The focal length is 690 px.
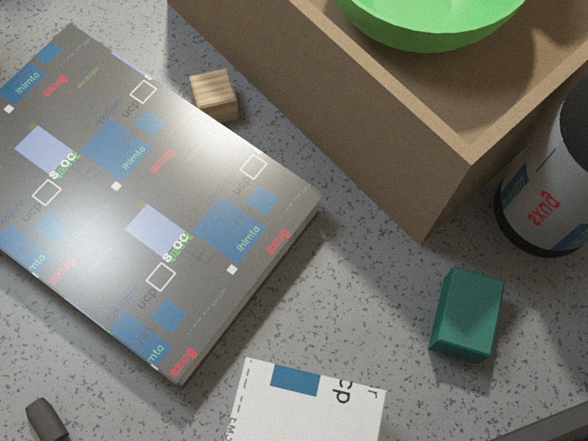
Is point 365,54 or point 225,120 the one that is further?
point 225,120

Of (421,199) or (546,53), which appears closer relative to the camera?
(421,199)

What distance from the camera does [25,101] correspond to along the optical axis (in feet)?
1.459

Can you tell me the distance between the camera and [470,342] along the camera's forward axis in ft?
1.321

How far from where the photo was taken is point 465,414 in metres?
0.415

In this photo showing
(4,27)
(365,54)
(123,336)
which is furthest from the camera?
(4,27)

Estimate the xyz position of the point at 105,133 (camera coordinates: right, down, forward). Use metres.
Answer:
(-0.120, -0.055, 0.439)

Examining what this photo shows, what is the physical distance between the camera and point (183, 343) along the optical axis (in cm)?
39.2

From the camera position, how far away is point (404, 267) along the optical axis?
0.447m

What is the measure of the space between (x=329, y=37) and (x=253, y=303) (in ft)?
0.556

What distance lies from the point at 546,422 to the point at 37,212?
1.032 feet

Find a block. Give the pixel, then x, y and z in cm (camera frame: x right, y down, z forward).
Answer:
(467, 315), at (10.2, 5.6, 40.9)

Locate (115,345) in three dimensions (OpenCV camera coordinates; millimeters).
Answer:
(-109, 76, 420)

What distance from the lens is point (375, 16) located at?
0.437m

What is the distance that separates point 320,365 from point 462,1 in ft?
0.957

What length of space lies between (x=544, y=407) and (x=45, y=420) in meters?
0.293

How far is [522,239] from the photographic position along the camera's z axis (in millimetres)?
444

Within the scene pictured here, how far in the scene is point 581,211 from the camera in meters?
0.384

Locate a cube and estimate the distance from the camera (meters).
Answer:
[214, 95], 0.458 meters
